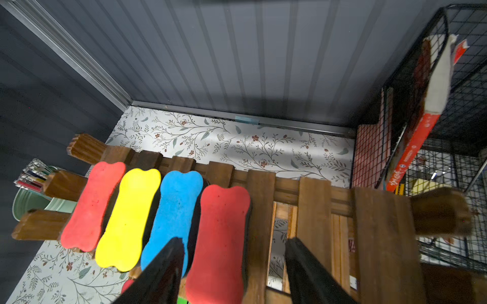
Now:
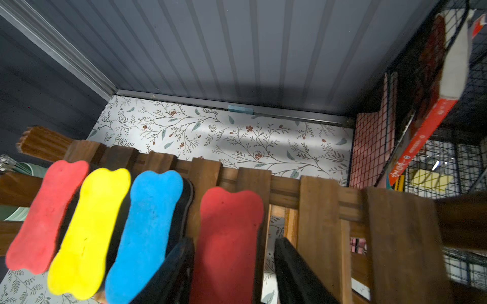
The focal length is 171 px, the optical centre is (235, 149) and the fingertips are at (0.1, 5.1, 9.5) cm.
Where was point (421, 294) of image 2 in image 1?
[397, 272]
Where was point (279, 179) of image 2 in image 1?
[282, 180]
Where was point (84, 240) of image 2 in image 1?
[124, 224]
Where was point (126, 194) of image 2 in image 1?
[157, 189]
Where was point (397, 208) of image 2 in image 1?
[379, 203]
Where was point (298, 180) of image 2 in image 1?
[298, 181]
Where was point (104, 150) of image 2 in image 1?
[133, 154]
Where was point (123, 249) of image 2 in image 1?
[154, 232]
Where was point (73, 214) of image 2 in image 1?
[114, 205]
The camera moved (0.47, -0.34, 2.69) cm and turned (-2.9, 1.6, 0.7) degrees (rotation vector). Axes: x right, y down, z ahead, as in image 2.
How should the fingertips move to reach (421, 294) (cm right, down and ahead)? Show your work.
In image 1: (397, 272)
Lens distortion: small
Without the rotation = (397, 272) rotated by (2.9, -1.6, -0.7) degrees = (384, 255)
Shift in y = 255 - 294 = -39 px
Pixels from centre = 255 - 149 = 106 px
Depth = (focal length × move down - pixels from centre × move ahead) / shift = (171 × (-0.34) - 106 × 2.69) / (-39) = (-58.14 - 285.14) / (-39) = -343.28 / (-39) = 8.8 cm
Right of the camera ≈ 9.6 cm
Down from the camera ≈ 7.0 cm
Offset = (right, down, depth) - fingertips = (9.6, 7.0, 8.8) - (0.1, 5.1, 9.5) = (9.5, 1.9, -0.7) cm
Between the fingers? no
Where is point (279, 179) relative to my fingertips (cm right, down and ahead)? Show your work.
In image 1: (282, 180)
Lens distortion: small
Without the rotation = (282, 180) rotated by (2.9, -1.6, -0.7) degrees = (277, 170)
Shift in y = 170 - 179 = -9 px, too small to triangulate
Estimated depth ≈ 12.5 cm
Right of the camera = (x - centre x) × depth / focal length = (279 - 235) × 12.5 / 171 = 3.2 cm
Down from the camera = (y - centre y) × depth / focal length = (179 - 149) × 12.5 / 171 = 2.2 cm
Offset = (right, down, depth) - fingertips = (3.2, 2.2, 12.5) - (0.1, 5.1, 9.5) = (3.1, -2.9, 3.0) cm
Between the fingers? no
